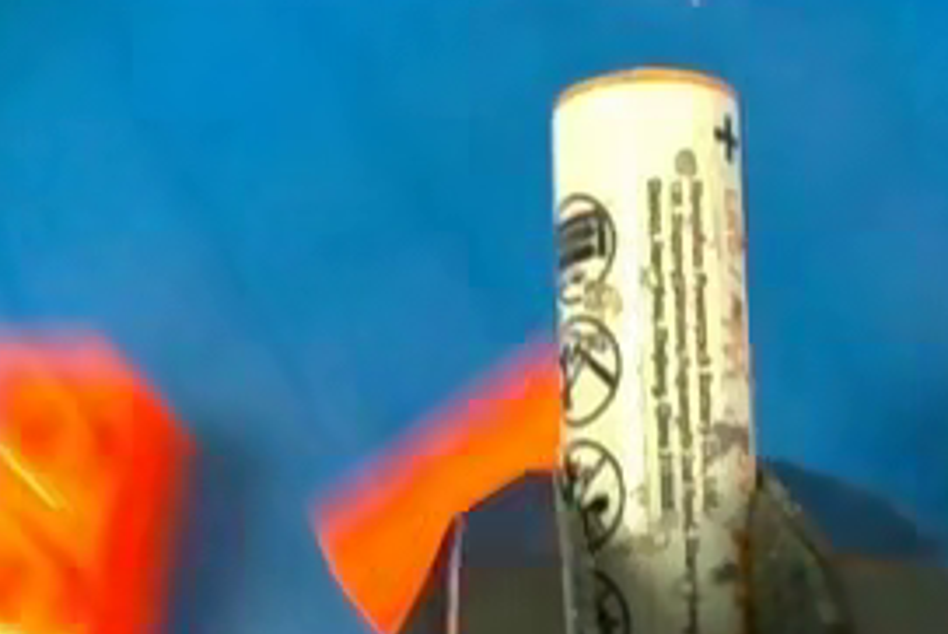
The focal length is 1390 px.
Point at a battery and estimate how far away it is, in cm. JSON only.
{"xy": [652, 257], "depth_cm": 10.0}
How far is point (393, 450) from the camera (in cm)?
16.7
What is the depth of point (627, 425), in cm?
9.9
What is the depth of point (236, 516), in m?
0.17
